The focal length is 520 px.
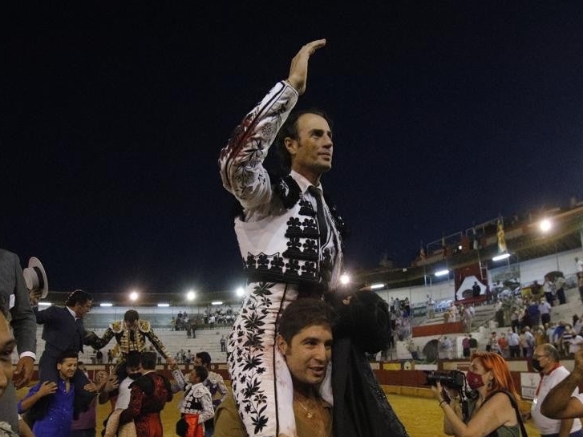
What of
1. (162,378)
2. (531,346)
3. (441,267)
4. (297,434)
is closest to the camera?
(297,434)

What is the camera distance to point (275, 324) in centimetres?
212

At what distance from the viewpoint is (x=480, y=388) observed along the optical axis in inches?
190

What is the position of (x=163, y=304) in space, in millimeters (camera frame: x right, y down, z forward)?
(-12868, 8726, 52043)

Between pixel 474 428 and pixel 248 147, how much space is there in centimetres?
335

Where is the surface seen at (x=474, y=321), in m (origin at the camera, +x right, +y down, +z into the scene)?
(10.47, 5.88, 29.06)

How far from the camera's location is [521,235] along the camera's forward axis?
1343 inches

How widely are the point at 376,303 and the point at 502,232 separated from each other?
34.6 metres

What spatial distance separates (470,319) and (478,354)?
81.2ft

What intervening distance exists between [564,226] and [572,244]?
2.74 meters

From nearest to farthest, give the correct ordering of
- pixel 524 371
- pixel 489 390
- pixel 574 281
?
pixel 489 390 < pixel 524 371 < pixel 574 281

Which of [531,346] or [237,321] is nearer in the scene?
[237,321]

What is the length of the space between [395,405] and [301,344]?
17488 mm

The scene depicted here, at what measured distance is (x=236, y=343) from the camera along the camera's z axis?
2095 mm

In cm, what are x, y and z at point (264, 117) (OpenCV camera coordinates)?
(-10, -38, 196)

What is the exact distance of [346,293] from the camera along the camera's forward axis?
2.39 metres

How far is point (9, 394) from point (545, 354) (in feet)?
18.8

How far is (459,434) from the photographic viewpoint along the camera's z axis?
13.8 feet

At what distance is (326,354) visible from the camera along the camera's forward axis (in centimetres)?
209

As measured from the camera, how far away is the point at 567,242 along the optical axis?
1230 inches

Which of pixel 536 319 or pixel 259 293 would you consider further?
pixel 536 319

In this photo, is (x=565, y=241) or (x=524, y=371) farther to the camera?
(x=565, y=241)

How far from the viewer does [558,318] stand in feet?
76.6
